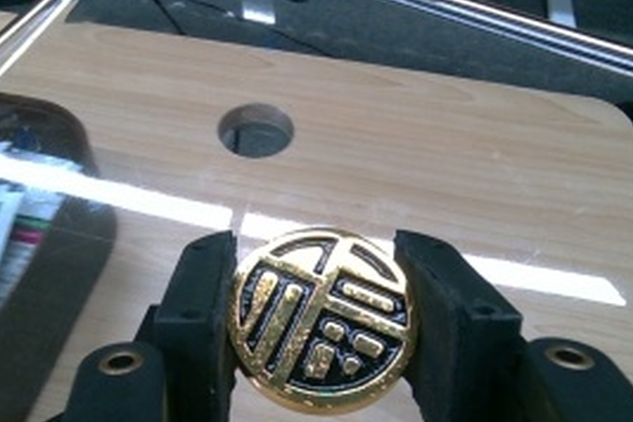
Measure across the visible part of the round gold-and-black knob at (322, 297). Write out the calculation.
Actual size ≈ 3.1 cm
Edges: (322, 228), (322, 411)
Size in the image = 411 − 228 = 183 px
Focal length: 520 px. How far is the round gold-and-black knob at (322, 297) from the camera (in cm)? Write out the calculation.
Distance from the camera = focal length × actual size ÷ size in the image = 520 × 3.1 ÷ 183 = 8.8 cm
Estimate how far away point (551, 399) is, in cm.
6.1
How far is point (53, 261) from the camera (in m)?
0.225
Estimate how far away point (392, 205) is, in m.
0.307
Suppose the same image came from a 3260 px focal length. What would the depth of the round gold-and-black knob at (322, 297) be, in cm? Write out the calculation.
Distance from the camera = focal length × actual size ÷ size in the image = 3260 × 3.1 ÷ 183 = 55.2 cm
